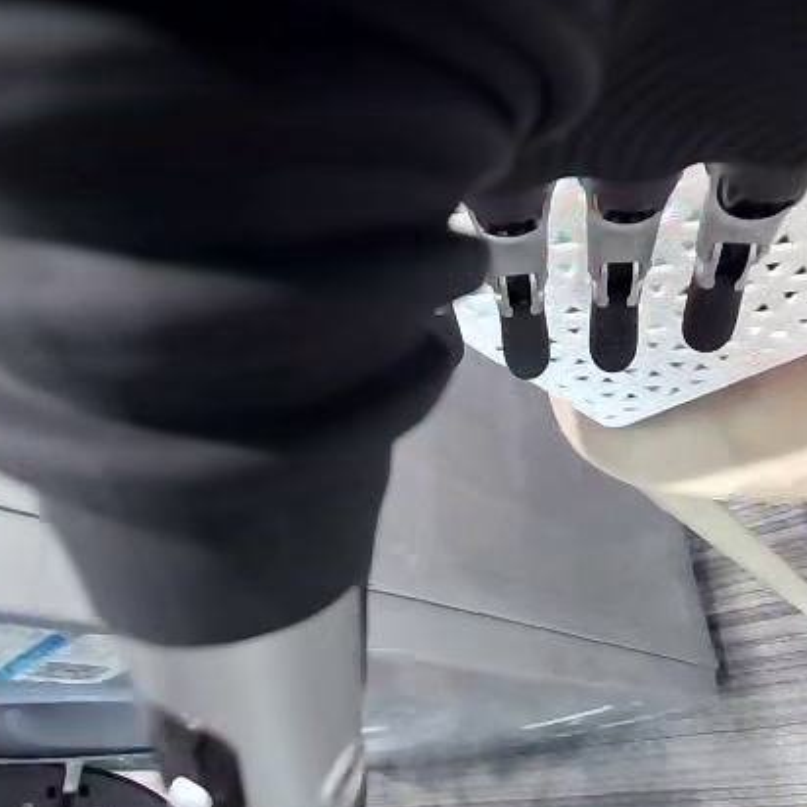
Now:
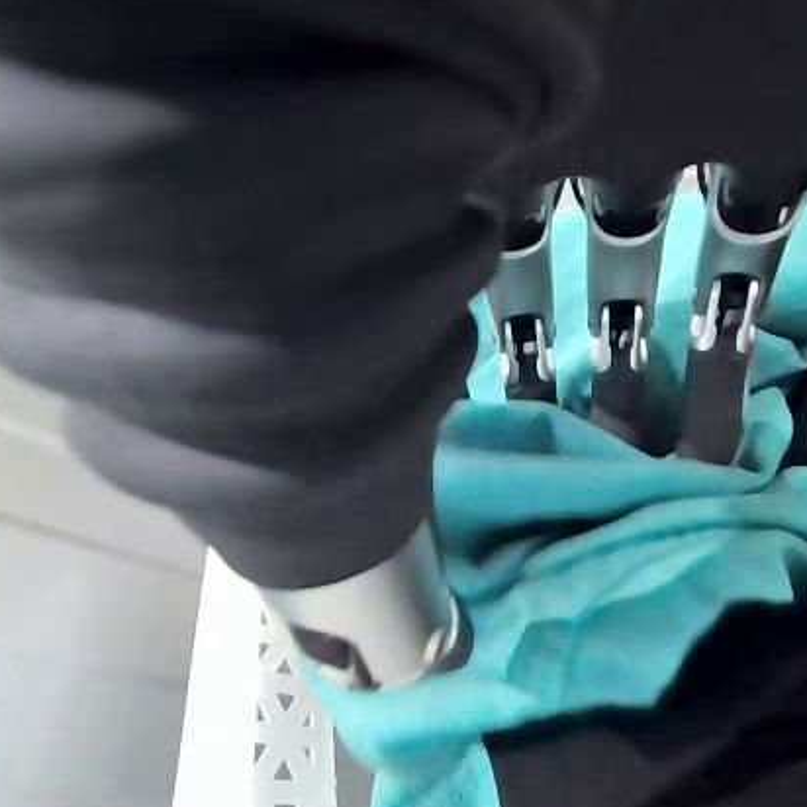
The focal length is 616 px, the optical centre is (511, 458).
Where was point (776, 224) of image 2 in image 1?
on the gripper
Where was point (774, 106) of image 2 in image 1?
on the gripper
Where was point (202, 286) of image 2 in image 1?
on the gripper
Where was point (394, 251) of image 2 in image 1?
on the gripper
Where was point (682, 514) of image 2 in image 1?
out of view
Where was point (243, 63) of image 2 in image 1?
on the gripper
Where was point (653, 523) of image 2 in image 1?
out of view
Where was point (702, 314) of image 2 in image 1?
moved
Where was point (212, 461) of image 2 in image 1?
on the gripper
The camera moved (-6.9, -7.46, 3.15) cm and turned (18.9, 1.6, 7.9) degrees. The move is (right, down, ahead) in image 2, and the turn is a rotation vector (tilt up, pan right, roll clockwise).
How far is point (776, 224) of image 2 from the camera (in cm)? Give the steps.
In image 1: it moves with the camera, so can't triangulate
Estimated depth ≈ 11.0 cm
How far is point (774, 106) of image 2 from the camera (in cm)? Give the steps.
In image 1: it moves with the camera, so can't triangulate
Estimated depth ≈ 7.7 cm
